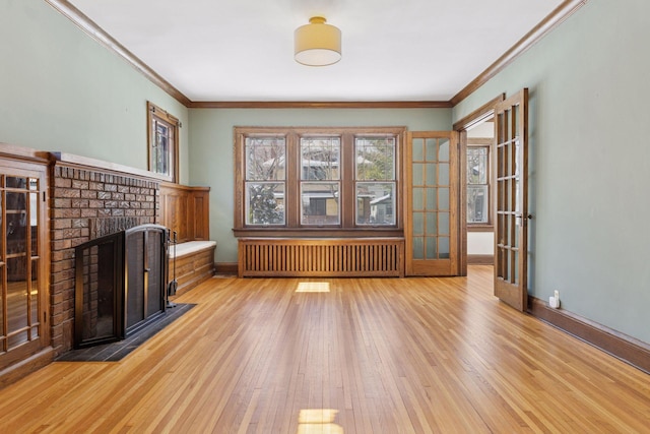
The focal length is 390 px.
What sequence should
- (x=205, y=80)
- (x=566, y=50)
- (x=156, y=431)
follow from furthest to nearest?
(x=205, y=80) > (x=566, y=50) > (x=156, y=431)

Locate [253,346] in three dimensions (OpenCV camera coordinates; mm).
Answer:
(-567, 1021, 3105)

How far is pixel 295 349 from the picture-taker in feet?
9.95

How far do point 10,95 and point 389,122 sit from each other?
5.14 m

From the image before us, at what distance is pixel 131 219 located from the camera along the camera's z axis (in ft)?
12.5

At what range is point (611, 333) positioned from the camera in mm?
2918

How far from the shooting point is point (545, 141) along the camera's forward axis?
12.6 ft

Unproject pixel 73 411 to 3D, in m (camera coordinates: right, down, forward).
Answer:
(-1.35, 1.04, 2.11)

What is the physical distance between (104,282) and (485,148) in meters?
7.20

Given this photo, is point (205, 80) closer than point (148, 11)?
No

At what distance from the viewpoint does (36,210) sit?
2674 millimetres

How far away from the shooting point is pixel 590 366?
268 cm

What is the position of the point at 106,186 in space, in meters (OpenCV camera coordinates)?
(-1.90, -0.26, 3.40)

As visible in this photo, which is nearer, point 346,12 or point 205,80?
point 346,12

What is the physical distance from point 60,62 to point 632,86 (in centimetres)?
452

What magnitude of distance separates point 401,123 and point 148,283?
4724mm

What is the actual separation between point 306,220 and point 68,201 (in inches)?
162

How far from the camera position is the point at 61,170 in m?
2.85

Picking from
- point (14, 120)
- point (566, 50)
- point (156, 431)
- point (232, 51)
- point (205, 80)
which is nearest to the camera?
point (156, 431)

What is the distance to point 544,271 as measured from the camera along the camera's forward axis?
387cm

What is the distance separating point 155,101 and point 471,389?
512 centimetres

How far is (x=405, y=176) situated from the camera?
634 centimetres

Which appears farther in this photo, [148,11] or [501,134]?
[501,134]
